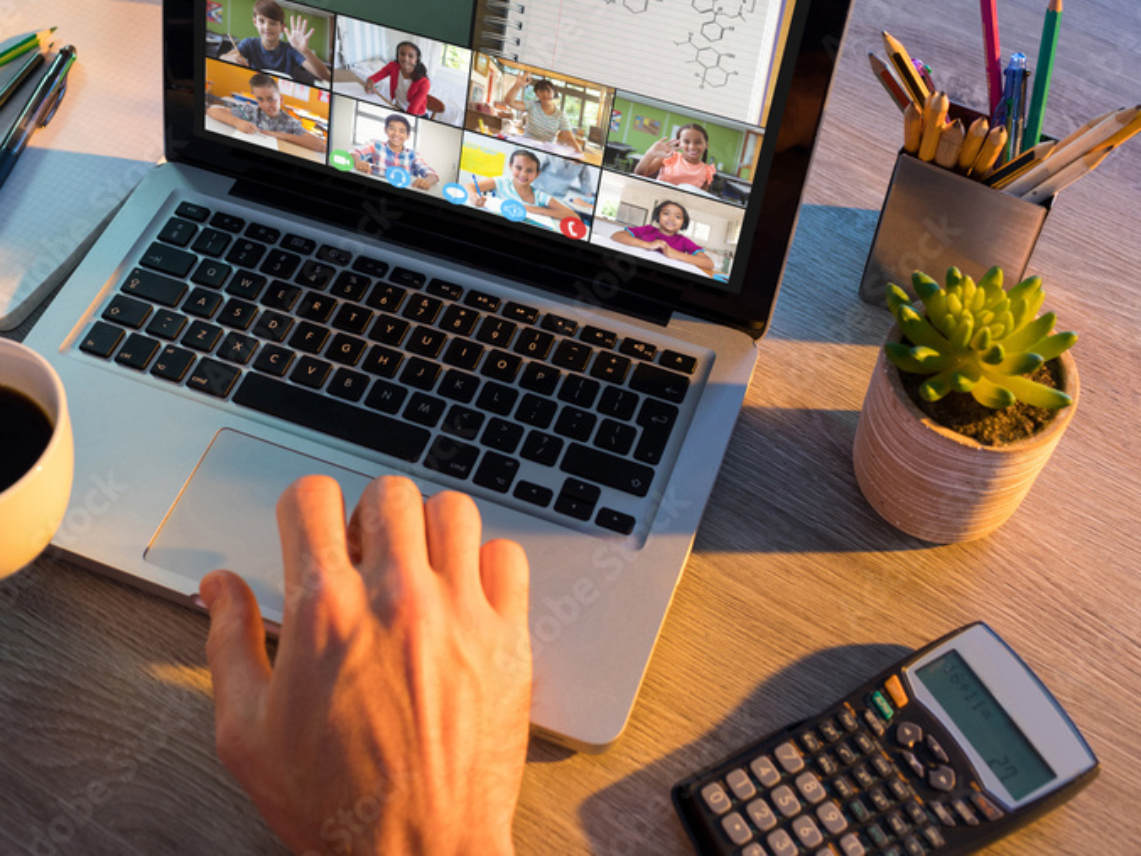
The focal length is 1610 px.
What's the camera depth reading for the white ceramic planter seen at (944, 463)?
Answer: 63.7 cm
Is the white ceramic planter seen at (944, 463) small enough across to fit a 5 cm opening? Answer yes or no.
Answer: no
how big is the laptop keyboard seen at (400, 365) lengthwise
Answer: 24.9 cm
What's the camera's distance to the laptop keyboard seen at (400, 365)?
Answer: 70.0 cm
